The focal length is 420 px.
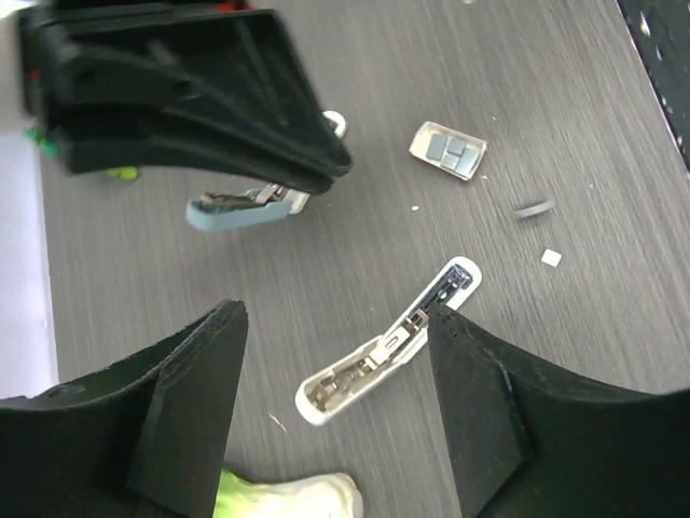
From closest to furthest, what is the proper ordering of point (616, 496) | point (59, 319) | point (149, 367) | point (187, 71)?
point (616, 496)
point (149, 367)
point (187, 71)
point (59, 319)

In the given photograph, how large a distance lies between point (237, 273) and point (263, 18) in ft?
0.947

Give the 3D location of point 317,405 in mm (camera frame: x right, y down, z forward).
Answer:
(-18, 91, 268)

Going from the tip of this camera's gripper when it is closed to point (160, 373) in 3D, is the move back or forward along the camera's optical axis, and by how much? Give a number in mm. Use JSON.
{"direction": "back", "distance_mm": 65}

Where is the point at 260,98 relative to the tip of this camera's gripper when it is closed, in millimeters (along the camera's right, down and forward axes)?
(-35, -90, 38)

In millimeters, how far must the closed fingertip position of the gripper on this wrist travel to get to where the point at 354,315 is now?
236

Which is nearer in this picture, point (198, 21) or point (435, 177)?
point (198, 21)

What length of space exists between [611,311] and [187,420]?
306 millimetres

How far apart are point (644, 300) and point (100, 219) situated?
587 millimetres

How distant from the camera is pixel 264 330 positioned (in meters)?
0.421

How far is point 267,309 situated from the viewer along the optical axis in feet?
1.384

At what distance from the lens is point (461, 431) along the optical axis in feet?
0.357

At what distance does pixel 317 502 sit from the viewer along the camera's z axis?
323 millimetres

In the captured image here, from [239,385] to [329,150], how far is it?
1.006ft

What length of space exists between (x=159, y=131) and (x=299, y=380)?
277 mm

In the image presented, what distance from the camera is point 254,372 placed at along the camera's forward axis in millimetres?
421

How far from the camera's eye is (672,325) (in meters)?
0.285

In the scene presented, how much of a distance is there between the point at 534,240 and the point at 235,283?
288mm

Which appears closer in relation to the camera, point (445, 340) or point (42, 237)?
point (445, 340)

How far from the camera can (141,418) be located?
0.234 feet

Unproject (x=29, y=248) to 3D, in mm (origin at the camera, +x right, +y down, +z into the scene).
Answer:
(-450, -18, 595)

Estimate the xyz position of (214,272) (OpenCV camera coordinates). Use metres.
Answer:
(-0.142, 0.012, 0.455)

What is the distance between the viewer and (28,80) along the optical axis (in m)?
0.154

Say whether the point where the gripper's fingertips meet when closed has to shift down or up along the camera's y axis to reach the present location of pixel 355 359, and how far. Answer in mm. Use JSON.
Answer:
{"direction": "down", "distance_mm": 56}

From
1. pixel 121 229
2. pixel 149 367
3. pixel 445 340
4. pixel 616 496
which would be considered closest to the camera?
pixel 616 496

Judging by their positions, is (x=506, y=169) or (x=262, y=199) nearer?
(x=506, y=169)

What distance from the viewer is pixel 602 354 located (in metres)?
0.300
